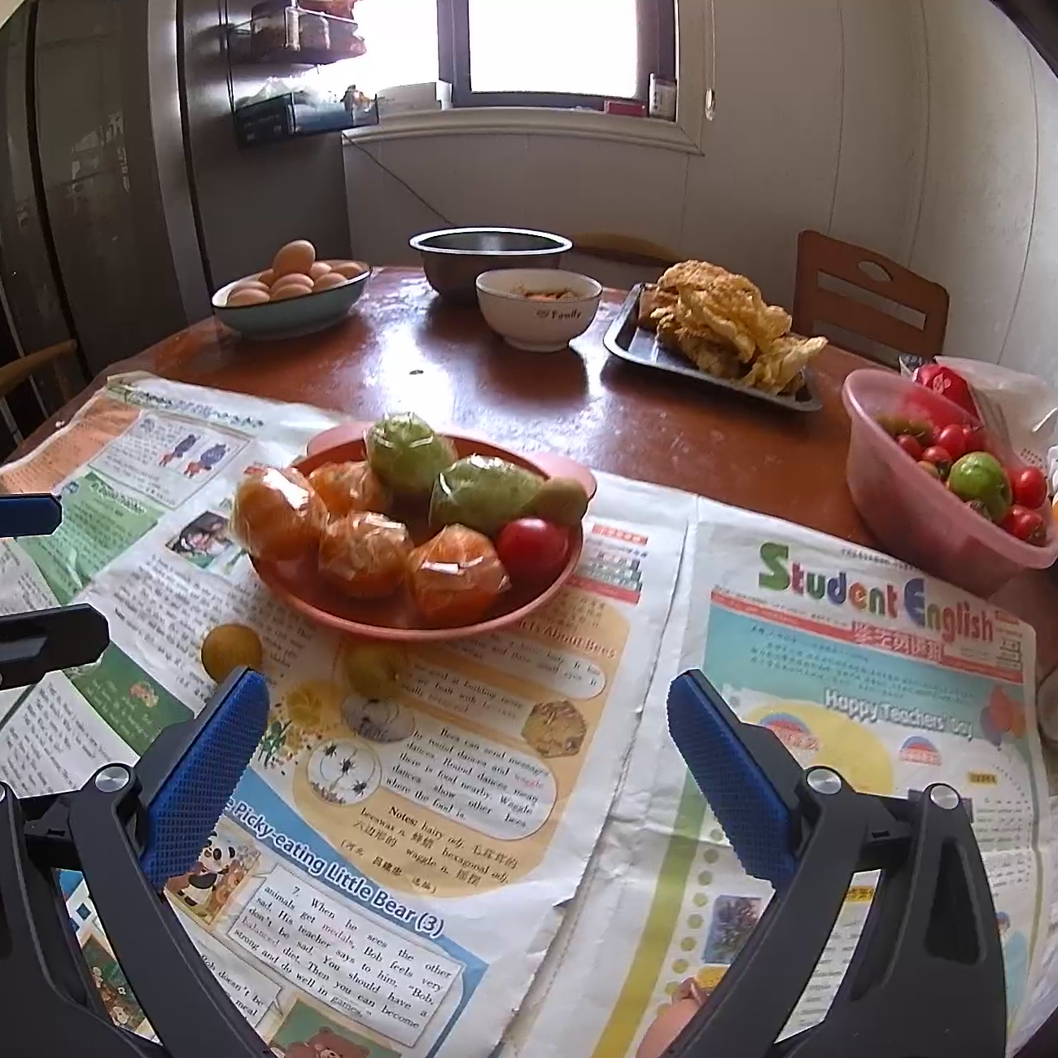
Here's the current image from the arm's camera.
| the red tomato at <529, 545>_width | 29 millimetres |
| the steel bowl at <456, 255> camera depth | 460 millimetres |
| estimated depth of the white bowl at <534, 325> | 391 millimetres |
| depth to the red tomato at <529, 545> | 202 millimetres |
